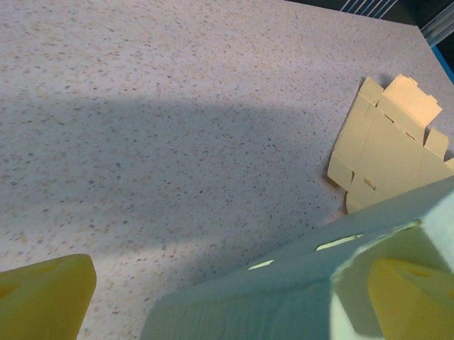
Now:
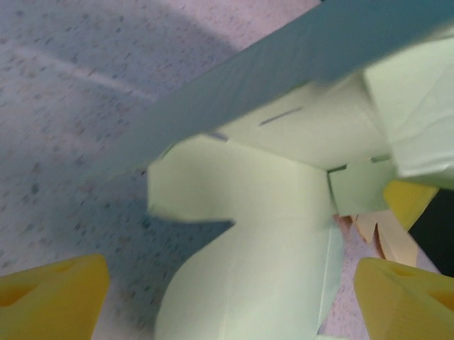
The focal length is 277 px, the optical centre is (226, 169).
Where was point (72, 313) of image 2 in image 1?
on the gripper
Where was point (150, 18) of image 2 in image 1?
[142, 147]
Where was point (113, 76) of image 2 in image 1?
[124, 222]
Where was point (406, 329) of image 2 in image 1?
on the gripper
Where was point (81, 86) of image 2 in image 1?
[102, 245]
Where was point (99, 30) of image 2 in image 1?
[104, 187]
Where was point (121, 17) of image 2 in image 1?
[118, 163]
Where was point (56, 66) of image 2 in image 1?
[80, 240]
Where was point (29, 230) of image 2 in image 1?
out of view
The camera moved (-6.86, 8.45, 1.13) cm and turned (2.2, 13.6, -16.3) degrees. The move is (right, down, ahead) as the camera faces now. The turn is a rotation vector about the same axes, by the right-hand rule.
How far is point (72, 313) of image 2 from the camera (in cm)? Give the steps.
Match in image 1: it moves with the camera, so can't triangulate
Estimated depth ~ 7.6 cm
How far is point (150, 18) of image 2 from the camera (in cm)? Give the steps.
Match in image 1: (142, 147)
Lens distortion: small
Without the rotation = (142, 147) rotated by (-2.2, -13.6, 16.3) degrees = (74, 121)
Shift in y = 121 - 18 = 103 px
Pixels from centre = 121 - 169 = -48 px
Depth = (focal length * move down - pixels from centre * move ahead) / shift = (277 * 8.45 - (-48) * 1.13) / 103 = (2340.65 - (-54.24)) / 103 = 2394.89 / 103 = 23.3 cm
